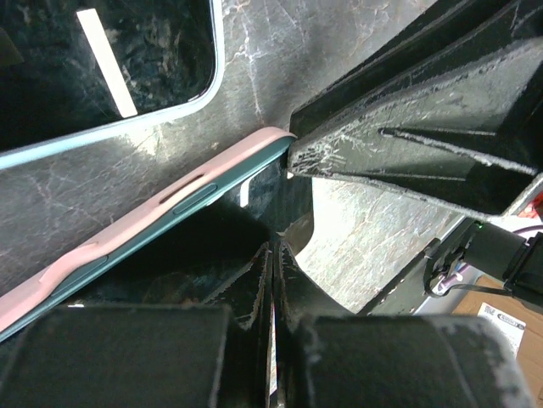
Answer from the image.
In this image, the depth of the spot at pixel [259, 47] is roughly 120 mm.
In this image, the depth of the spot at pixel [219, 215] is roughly 122 mm.
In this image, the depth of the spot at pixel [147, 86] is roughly 88 mm.
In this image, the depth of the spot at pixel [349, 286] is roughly 272 mm.
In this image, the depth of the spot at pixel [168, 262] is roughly 115 mm.
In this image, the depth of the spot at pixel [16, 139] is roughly 74 mm.
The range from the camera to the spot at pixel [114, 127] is 87 mm.
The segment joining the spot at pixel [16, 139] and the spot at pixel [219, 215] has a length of 64 mm.
